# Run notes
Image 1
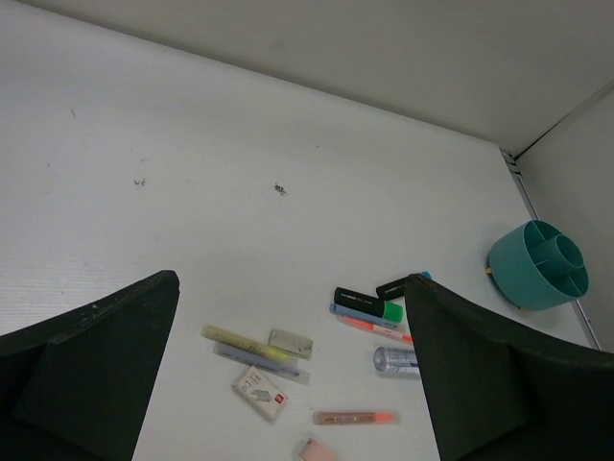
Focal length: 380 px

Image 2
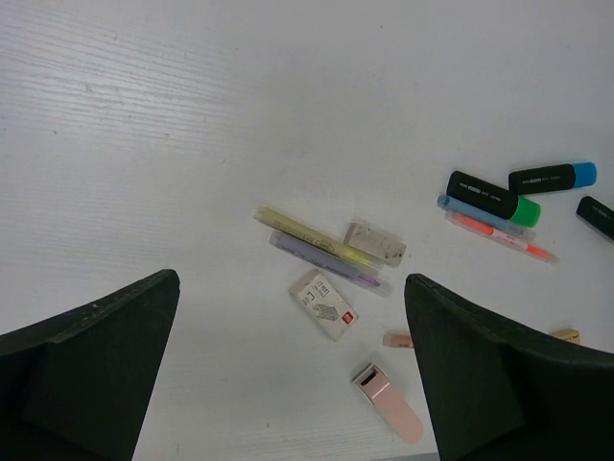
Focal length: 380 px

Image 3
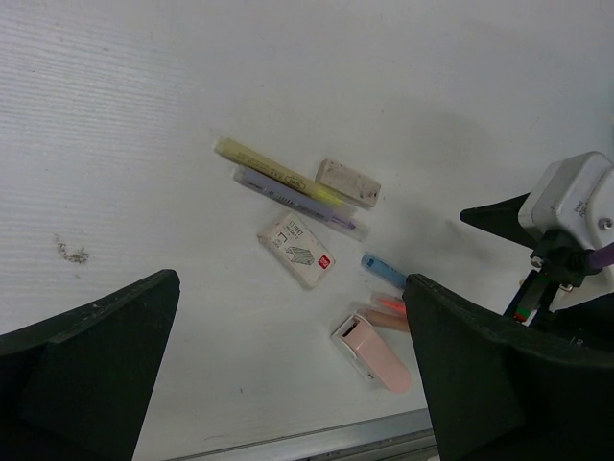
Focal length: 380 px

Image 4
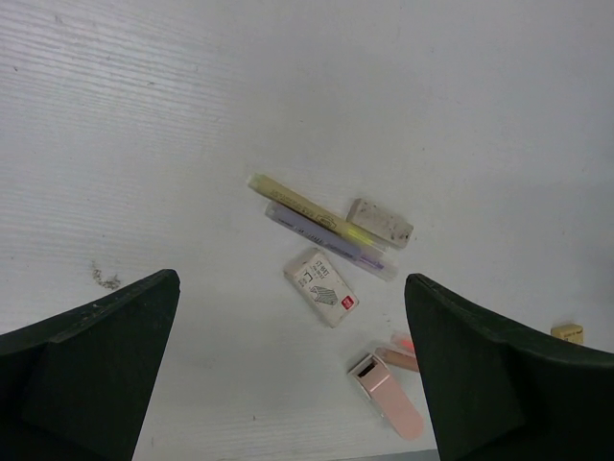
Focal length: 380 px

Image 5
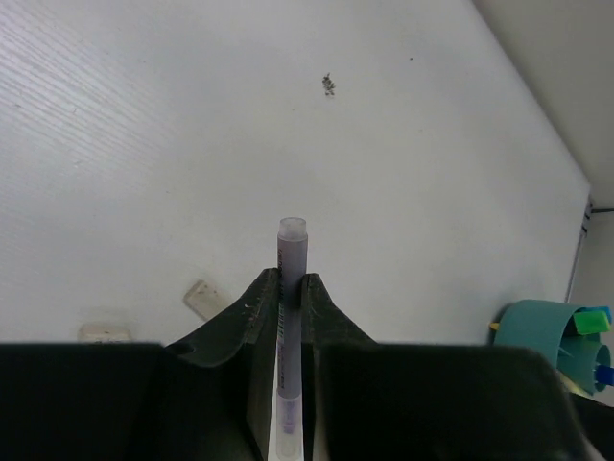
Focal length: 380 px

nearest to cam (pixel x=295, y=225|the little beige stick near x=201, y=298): pixel x=295, y=225
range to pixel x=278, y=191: 33 centimeters
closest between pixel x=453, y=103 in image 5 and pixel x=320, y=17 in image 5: pixel x=320, y=17 in image 5
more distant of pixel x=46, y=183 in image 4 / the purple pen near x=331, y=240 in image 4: the purple pen near x=331, y=240 in image 4
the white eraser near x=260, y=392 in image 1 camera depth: 41 centimeters
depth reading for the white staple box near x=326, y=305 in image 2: 31 centimeters
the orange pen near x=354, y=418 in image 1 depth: 44 centimeters
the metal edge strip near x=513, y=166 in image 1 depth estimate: 95 centimeters
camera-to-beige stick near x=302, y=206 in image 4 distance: 27 centimeters
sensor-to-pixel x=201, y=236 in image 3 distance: 26 centimeters
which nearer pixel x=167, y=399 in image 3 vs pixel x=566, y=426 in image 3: pixel x=566, y=426 in image 3
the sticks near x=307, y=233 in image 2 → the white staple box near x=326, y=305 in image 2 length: 6 centimeters
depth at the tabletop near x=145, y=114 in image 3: 24 centimeters
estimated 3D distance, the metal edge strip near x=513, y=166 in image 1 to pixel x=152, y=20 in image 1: 88 centimeters
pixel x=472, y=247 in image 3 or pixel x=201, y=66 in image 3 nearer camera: pixel x=201, y=66 in image 3
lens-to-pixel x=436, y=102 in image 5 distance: 46 centimeters
